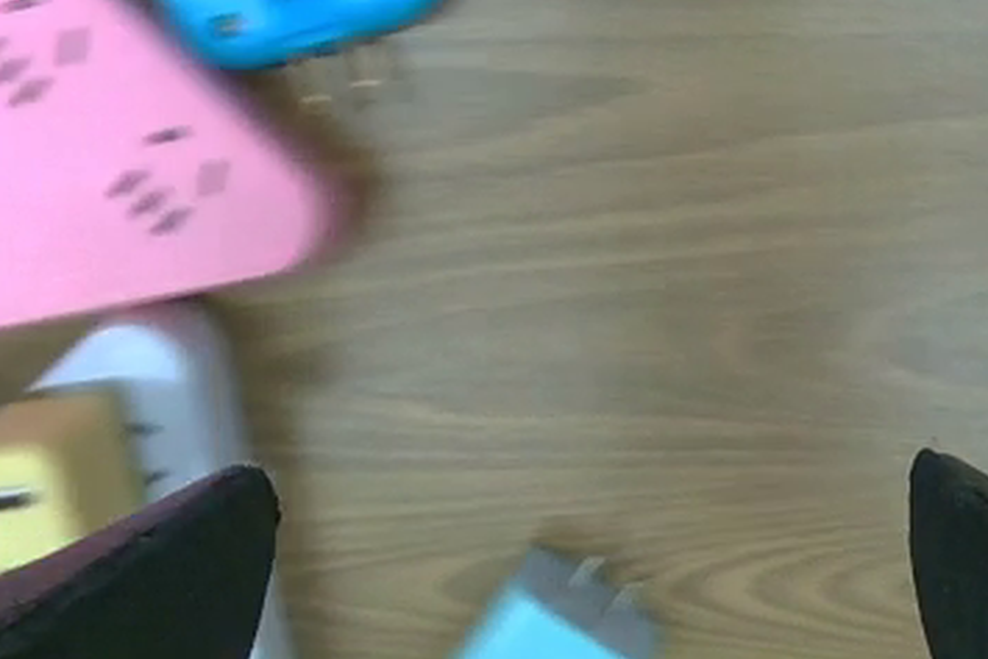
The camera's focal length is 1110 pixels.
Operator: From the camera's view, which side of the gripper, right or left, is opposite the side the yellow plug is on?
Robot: Right
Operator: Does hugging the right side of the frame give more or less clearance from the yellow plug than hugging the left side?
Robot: More
